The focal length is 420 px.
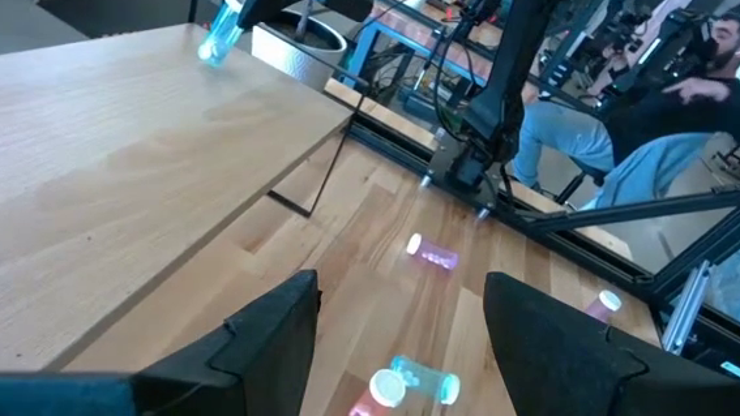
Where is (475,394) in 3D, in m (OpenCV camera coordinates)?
(0.105, 0.185, 0.412)

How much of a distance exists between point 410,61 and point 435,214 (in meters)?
2.224

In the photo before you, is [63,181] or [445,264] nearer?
[63,181]

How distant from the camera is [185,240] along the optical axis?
22.7 cm

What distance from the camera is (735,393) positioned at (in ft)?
0.141

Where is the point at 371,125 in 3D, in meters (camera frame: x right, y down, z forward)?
(0.002, -0.143, 0.744)

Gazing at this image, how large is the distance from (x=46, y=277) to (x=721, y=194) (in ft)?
2.425

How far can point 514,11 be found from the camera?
0.546 metres

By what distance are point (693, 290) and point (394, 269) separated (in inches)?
18.46

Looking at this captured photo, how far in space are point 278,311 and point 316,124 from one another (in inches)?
12.59

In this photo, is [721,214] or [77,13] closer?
[721,214]

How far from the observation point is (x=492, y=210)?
0.690 m

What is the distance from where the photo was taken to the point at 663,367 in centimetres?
6.1

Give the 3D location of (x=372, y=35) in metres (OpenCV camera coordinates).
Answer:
(0.011, -0.686, 1.702)

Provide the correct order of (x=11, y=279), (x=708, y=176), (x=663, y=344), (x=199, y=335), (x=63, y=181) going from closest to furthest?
(x=11, y=279) → (x=63, y=181) → (x=199, y=335) → (x=663, y=344) → (x=708, y=176)

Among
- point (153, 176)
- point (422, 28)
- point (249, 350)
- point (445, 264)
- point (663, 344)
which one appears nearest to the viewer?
point (249, 350)

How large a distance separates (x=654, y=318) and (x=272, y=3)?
70.5cm

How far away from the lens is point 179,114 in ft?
1.021

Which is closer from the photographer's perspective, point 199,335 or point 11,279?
point 11,279

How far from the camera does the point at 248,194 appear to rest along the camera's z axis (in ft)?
0.901

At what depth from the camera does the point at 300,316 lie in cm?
8.4

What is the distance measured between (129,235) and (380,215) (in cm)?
38.6

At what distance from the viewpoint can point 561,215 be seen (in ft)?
2.200
